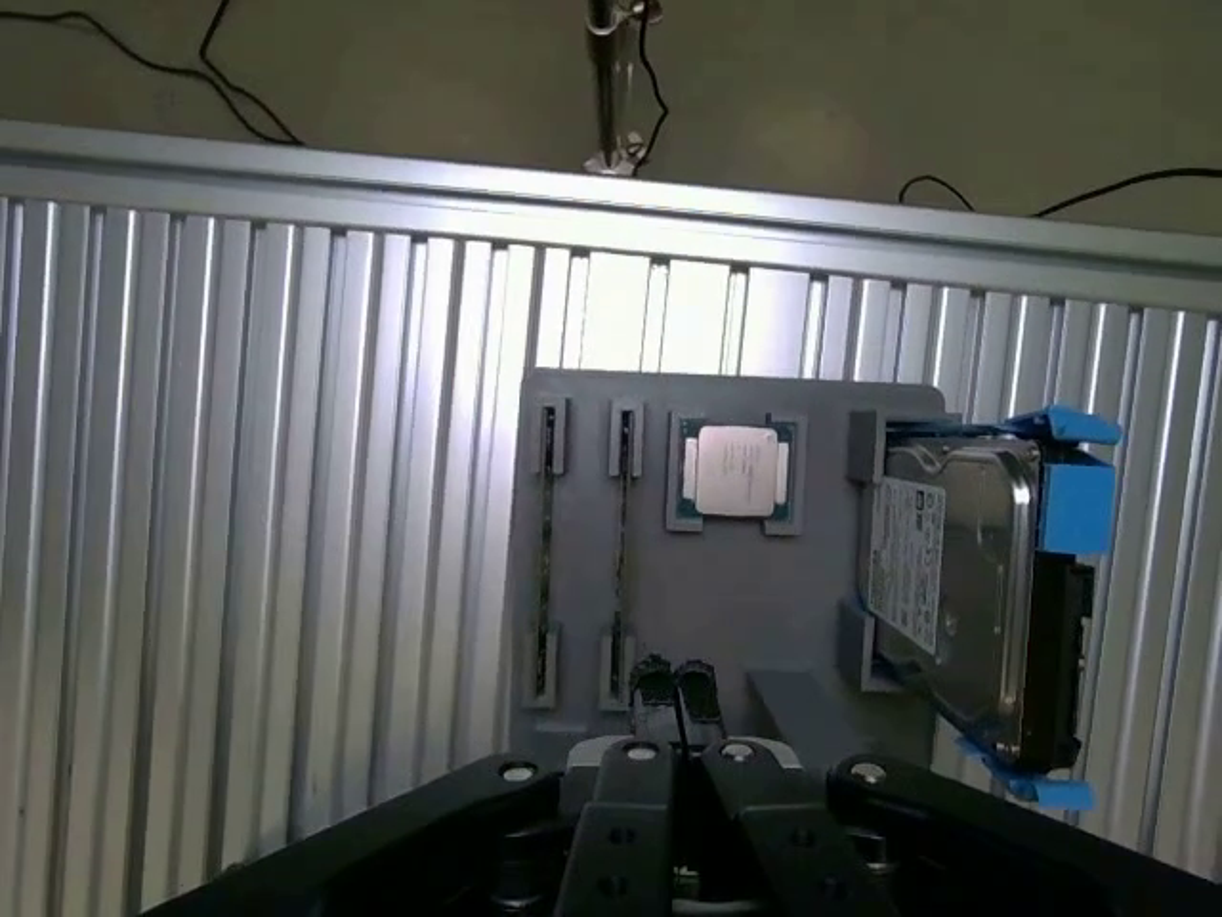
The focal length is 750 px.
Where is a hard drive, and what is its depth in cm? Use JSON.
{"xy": [982, 610], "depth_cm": 23.9}
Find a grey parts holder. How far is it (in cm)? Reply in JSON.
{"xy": [736, 597], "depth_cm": 36.8}
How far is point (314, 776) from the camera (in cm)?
37.6
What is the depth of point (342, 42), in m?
1.16
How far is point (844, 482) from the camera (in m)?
0.36
